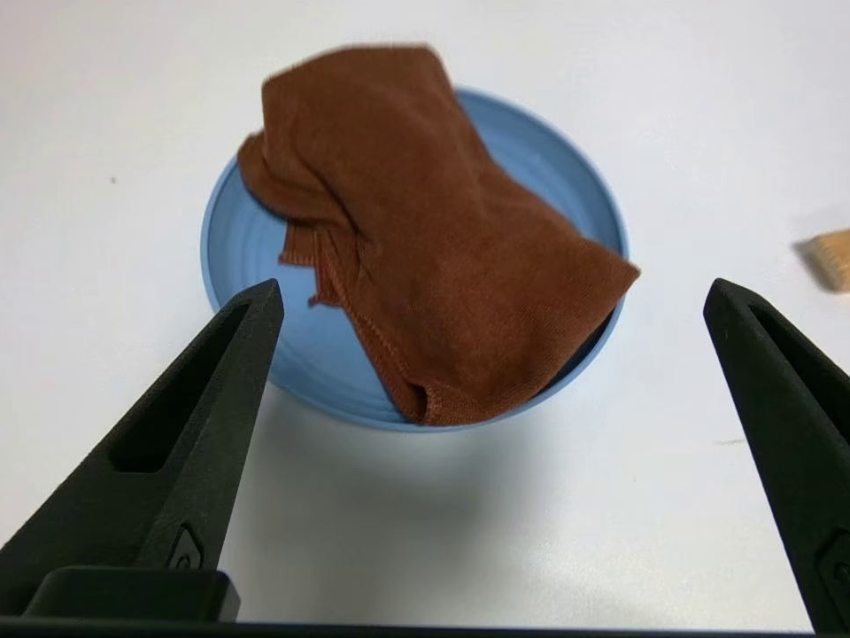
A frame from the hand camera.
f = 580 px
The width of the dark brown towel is 10.6 cm.
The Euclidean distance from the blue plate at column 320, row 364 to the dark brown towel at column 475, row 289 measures 7.9 cm.
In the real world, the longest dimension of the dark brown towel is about 17.8 cm.
